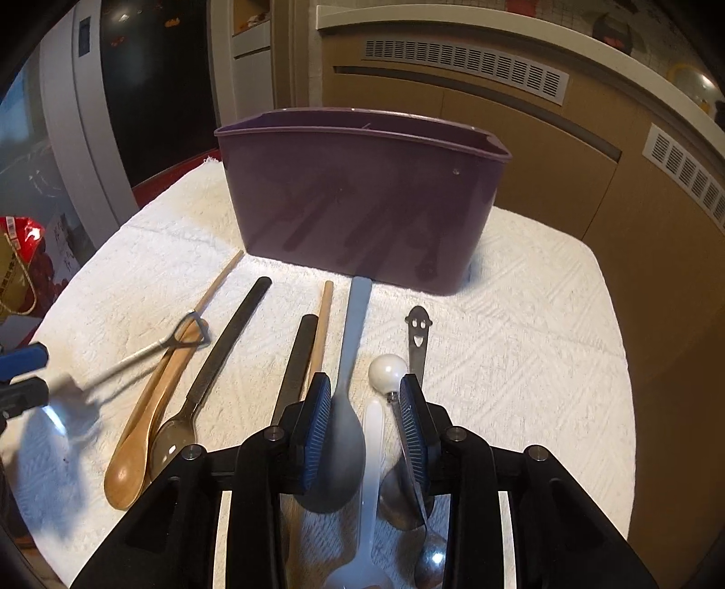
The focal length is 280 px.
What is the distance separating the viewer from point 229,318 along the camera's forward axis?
17.9 cm

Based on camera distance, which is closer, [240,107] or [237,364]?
[237,364]

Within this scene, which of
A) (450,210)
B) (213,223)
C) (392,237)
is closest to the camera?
(450,210)

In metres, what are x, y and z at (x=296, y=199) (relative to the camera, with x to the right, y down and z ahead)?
(-0.043, -0.069, 0.165)

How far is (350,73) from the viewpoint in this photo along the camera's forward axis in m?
0.66

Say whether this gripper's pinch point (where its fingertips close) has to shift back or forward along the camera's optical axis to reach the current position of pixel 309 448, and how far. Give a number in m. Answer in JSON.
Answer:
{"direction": "back", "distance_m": 0.052}

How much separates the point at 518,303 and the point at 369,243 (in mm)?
126

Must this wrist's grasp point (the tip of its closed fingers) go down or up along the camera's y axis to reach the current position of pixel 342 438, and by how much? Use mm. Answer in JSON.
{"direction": "down", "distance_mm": 30}

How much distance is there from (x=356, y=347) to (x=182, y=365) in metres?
0.12

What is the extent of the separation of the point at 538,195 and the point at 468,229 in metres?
0.54

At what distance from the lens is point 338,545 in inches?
3.83

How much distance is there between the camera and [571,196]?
44.8 centimetres

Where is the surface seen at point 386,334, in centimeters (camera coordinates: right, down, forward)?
(1.5, 1.7, 17.7)

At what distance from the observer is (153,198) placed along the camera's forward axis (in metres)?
1.34

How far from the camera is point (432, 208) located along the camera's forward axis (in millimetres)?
146

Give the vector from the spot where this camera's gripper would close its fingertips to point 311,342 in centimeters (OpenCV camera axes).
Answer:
(-3.3, -1.5, 4.0)

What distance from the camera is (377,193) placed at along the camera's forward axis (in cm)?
14.8

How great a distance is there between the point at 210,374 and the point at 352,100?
3.056ft

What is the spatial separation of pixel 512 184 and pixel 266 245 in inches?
23.71

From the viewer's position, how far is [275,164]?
0.15 m

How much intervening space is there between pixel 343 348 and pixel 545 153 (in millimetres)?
607

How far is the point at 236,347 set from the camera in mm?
165

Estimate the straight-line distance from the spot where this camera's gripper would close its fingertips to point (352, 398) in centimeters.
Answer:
2.6

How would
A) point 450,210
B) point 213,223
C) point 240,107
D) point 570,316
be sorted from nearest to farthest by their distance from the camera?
1. point 450,210
2. point 570,316
3. point 213,223
4. point 240,107

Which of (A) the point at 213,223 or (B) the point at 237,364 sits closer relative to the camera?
(B) the point at 237,364

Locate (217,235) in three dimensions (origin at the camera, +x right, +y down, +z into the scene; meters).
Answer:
(-0.142, -0.070, 0.238)
